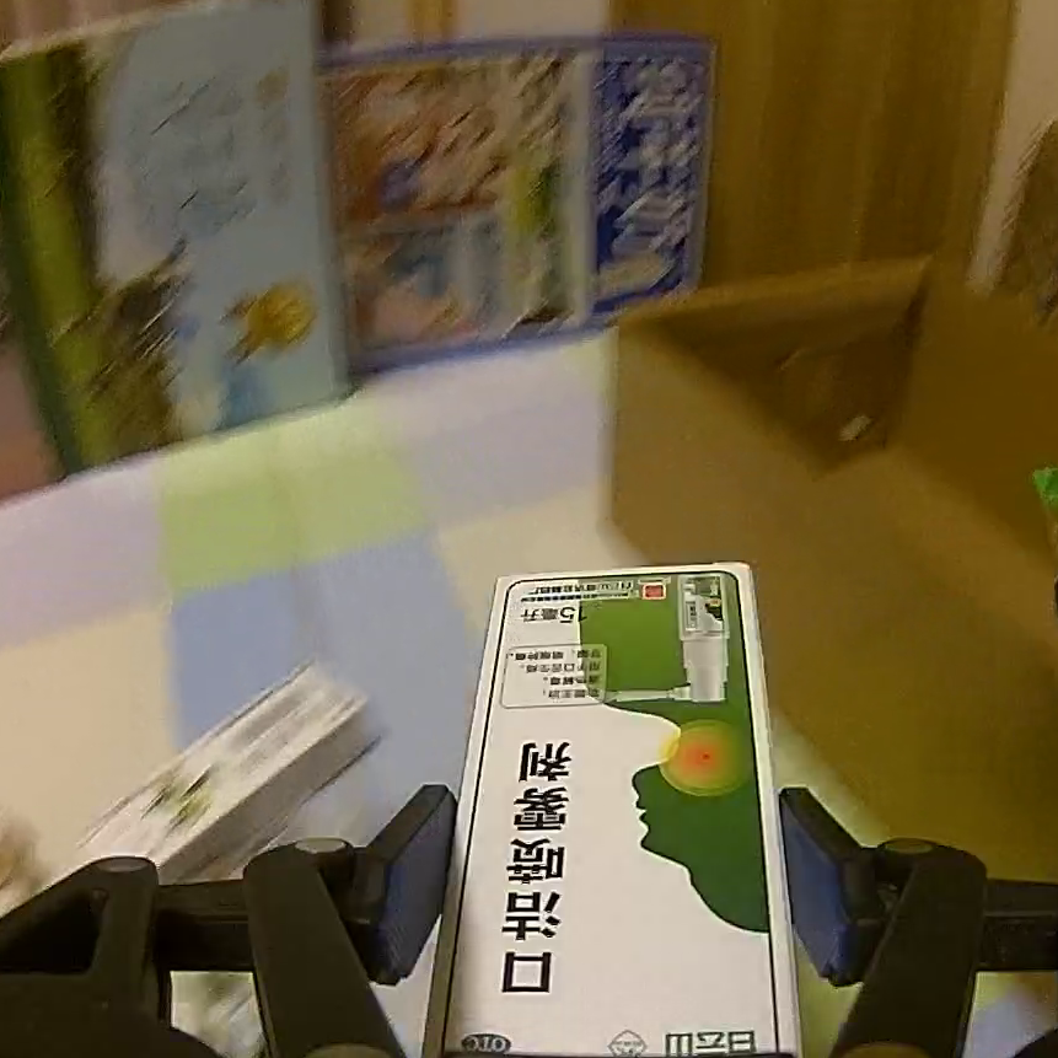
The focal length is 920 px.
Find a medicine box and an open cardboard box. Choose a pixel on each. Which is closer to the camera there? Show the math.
Medicine box: pixel (624, 787), depth ≈ 14.7 cm
Open cardboard box: pixel (764, 444), depth ≈ 33.0 cm
Compare the depths: 14.7 < 33.0
Closer to the camera: medicine box
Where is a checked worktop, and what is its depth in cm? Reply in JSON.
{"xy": [65, 590], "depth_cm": 43.6}
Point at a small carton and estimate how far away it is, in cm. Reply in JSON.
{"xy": [235, 773], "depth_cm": 32.7}
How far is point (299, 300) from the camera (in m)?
0.532
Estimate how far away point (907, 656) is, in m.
0.295
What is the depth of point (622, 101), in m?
0.574
